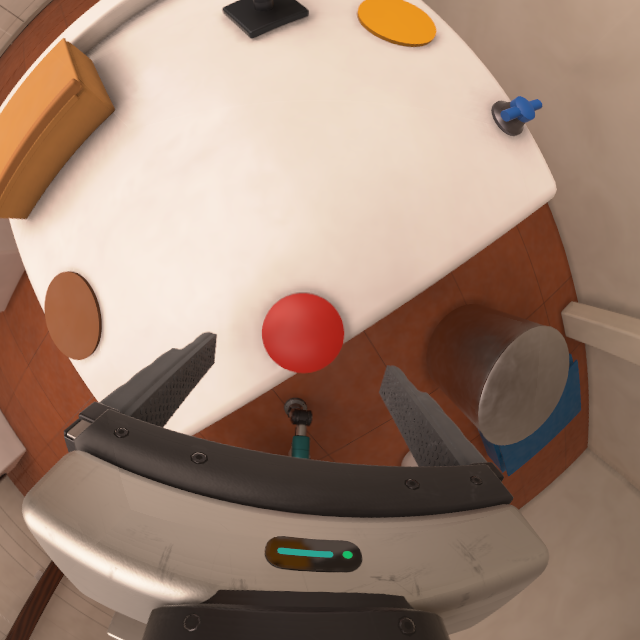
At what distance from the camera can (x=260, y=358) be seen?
9.71 inches

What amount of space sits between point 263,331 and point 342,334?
6.7cm

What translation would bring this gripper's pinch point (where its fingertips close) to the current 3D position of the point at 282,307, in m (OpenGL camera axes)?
(-0.016, 0.044, -0.022)

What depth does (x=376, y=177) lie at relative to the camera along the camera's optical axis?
21.7 centimetres

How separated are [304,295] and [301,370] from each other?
6.5 cm

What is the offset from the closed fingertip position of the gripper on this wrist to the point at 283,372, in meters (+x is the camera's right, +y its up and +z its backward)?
(-0.019, -0.014, -0.047)

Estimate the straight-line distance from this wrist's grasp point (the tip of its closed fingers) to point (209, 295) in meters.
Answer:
0.103

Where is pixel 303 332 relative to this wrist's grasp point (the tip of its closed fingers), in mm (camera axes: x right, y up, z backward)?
(1, 23, -24)

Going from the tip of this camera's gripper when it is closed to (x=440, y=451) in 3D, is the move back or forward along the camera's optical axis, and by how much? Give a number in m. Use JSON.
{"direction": "back", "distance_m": 0.094}

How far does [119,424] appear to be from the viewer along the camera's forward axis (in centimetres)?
6.2

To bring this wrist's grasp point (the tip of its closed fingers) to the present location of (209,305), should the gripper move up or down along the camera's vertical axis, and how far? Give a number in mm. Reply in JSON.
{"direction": "up", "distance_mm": 46}

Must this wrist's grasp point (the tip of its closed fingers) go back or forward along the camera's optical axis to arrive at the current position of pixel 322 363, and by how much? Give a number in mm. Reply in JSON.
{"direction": "forward", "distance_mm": 35}

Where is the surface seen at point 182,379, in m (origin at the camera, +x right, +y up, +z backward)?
(-0.073, -0.032, -0.134)

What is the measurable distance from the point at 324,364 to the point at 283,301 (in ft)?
0.213

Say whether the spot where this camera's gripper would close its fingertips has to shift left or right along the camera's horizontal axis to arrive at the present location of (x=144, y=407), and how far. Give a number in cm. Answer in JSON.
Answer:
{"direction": "left", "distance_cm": 5.6}

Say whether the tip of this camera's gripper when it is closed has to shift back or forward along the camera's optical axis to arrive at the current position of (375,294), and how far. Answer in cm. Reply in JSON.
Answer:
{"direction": "forward", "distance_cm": 3.4}

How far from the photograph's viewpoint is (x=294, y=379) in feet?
3.816

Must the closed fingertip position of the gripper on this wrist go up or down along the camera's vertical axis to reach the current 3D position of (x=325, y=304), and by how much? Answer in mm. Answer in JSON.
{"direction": "up", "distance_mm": 46}

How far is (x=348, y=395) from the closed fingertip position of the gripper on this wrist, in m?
1.041

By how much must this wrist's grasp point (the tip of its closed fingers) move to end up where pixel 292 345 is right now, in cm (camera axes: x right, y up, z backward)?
(-0.8, 1.3, -2.6)
